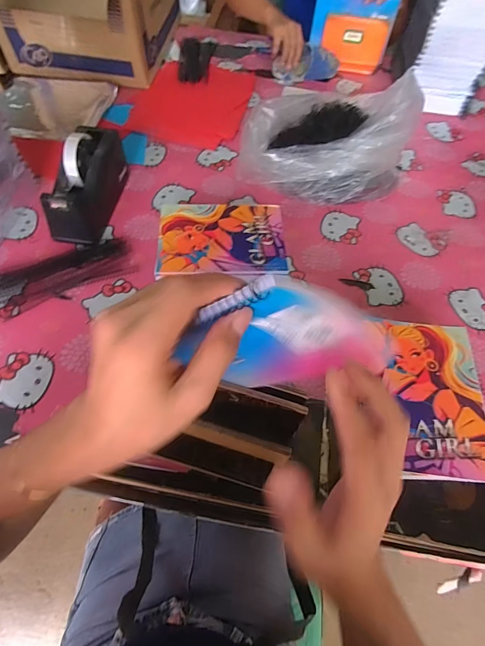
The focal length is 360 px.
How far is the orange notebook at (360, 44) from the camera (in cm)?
95.2
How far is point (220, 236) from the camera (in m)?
0.57
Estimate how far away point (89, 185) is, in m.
0.58
